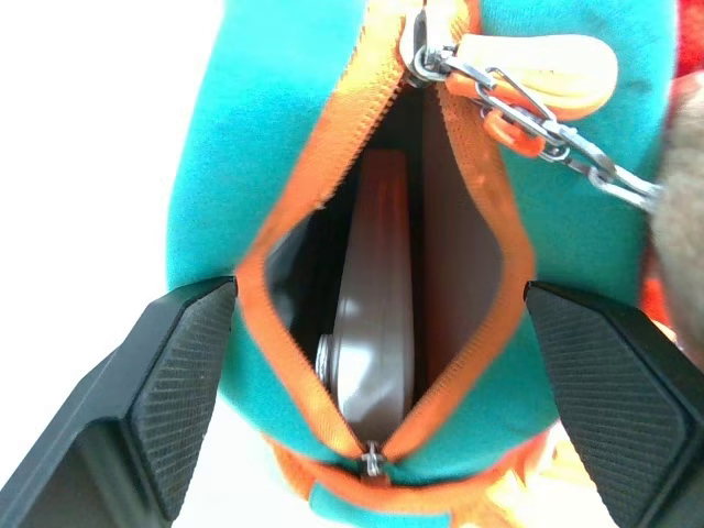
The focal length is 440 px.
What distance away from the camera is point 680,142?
0.07m

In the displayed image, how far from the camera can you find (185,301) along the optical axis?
8.0 centimetres

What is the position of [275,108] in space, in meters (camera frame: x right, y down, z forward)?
(-0.014, -0.029, 0.079)

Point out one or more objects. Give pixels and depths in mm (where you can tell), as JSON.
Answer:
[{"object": "white box", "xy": [374, 319]}, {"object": "backpack", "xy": [275, 132], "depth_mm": 81}]

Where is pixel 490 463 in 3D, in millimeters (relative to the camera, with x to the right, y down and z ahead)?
(37, 53, 116)

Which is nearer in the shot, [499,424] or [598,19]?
[598,19]

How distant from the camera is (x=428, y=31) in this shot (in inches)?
2.90

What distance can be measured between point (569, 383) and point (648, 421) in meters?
0.02

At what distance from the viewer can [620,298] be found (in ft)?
0.28

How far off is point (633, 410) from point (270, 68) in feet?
0.27

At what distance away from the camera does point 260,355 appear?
10.5cm

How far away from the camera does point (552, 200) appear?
8.0 centimetres

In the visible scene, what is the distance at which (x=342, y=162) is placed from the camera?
3.43 inches

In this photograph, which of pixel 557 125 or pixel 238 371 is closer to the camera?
pixel 557 125

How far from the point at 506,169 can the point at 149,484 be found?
0.08 metres

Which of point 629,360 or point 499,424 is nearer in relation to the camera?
point 629,360

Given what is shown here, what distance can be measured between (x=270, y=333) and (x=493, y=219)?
58mm

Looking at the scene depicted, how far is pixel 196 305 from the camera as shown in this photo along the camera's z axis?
7.9 cm
